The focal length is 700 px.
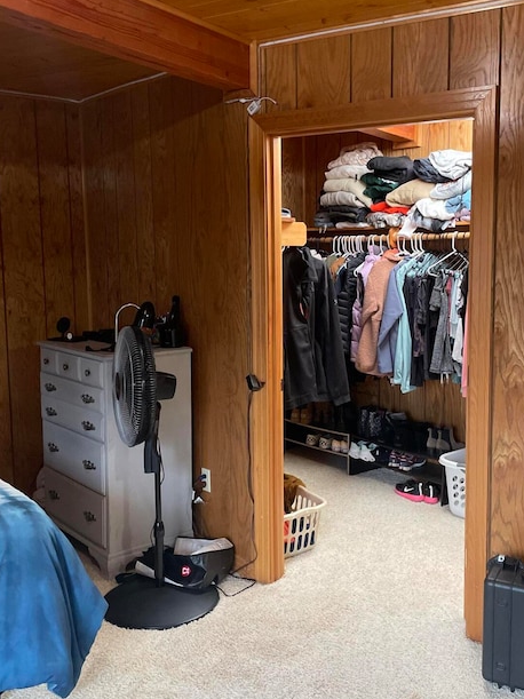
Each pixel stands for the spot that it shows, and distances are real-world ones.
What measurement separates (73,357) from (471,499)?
1.87 m

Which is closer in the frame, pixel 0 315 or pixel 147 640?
pixel 147 640

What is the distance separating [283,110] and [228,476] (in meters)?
1.61

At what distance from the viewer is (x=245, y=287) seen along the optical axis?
9.87 ft

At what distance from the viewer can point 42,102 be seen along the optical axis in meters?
3.94

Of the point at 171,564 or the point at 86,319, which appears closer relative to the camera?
the point at 171,564

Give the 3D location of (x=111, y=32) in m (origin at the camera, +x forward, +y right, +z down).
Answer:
(2.28, -0.48, -1.02)

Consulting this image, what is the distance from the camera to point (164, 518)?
10.8 ft

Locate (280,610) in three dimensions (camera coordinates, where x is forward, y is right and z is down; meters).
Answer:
(2.88, 0.08, 1.06)

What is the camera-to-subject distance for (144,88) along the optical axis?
11.4ft

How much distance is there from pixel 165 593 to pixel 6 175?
2356mm

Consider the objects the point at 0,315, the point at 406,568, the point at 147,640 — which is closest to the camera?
the point at 147,640

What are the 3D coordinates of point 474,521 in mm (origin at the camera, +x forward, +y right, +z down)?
(2570, 783, 632)

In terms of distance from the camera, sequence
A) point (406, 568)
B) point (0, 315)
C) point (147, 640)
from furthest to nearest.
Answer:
point (0, 315) → point (406, 568) → point (147, 640)

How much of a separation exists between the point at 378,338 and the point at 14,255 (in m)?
2.08

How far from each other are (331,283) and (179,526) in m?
1.63

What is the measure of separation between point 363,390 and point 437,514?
111cm

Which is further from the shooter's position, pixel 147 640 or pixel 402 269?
pixel 402 269

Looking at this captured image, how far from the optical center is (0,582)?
2.01m

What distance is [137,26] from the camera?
7.76 ft

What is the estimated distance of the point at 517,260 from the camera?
2.36 m

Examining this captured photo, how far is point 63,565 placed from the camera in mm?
2154

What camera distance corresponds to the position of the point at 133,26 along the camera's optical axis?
235cm
